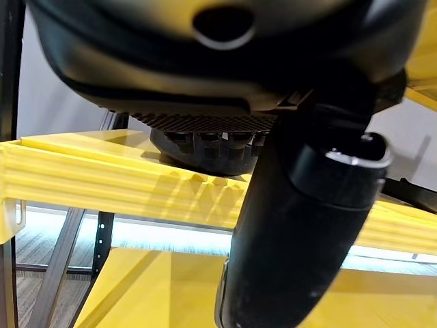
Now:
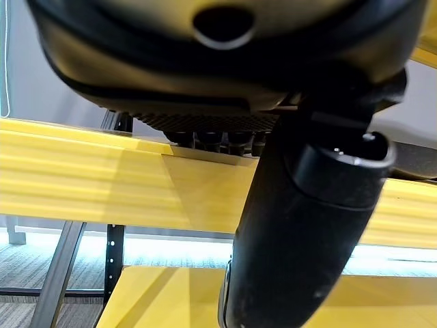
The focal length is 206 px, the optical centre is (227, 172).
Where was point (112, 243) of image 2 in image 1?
[102, 226]
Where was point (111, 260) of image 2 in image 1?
[100, 241]
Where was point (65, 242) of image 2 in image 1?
[69, 223]
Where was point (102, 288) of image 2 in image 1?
[89, 266]
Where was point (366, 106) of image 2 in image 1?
on the gripper
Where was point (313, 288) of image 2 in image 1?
on the gripper
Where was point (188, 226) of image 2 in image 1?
[180, 219]
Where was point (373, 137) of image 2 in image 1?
on the gripper
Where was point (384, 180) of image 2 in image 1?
on the gripper
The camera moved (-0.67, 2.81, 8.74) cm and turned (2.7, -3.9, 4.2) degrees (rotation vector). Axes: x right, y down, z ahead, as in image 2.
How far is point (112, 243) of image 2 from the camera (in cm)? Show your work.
Same point in image 1: (102, 226)
Lens distortion: small
With the camera's turn undone = (102, 226) rotated by (-2.7, 3.9, -4.2) degrees = (123, 243)
Shift in x = 123 − 112 = 11 px
Pixels from centre = 123 − 227 = -104 px
Depth = (focal length × move right − pixels from centre × move ahead) / shift = (206 × (-0.67) − (-104) × 8.74) / 11 = (-138.02 − (-908.96)) / 11 = 770.94 / 11 = 70.1 cm
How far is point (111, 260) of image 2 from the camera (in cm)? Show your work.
Same point in image 1: (100, 241)
Lens distortion: small
With the camera's turn undone = (100, 241) rotated by (-2.7, 3.9, -4.2) degrees = (122, 258)
Shift in x = 122 − 111 = 11 px
Pixels from centre = 122 − 227 = -105 px
Depth = (focal length × move right − pixels from centre × move ahead) / shift = (206 × (-0.67) − (-105) × 8.74) / 11 = (-138.02 − (-917.7)) / 11 = 779.68 / 11 = 70.9 cm
